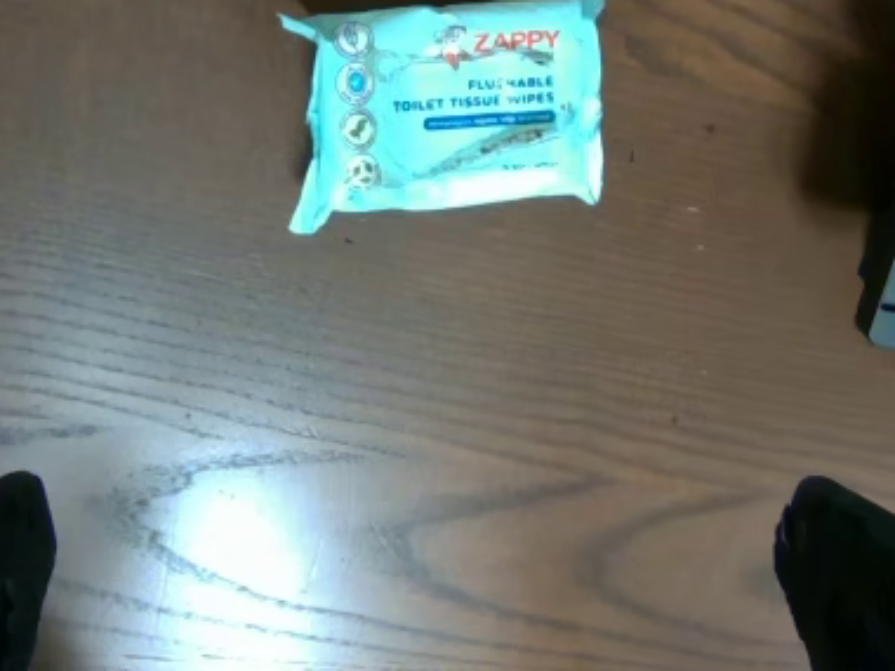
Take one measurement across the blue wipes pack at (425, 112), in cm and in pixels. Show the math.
True span ≈ 10.9 cm
Edge pixels: (309, 123), (600, 97)
Span in pixels = √((600 − 309)² + (123 − 97)²) = 292 px
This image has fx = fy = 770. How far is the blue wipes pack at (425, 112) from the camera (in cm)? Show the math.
Distance from the camera = focal length × true span / span in pixels = 770 × 10.9 / 292 = 28.7 cm
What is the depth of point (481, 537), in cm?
34.4
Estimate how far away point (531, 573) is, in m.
0.352
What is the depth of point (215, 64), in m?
0.285
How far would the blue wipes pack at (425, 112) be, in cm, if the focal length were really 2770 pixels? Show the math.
Distance from the camera = focal length × true span / span in pixels = 2770 × 10.9 / 292 = 103.4 cm
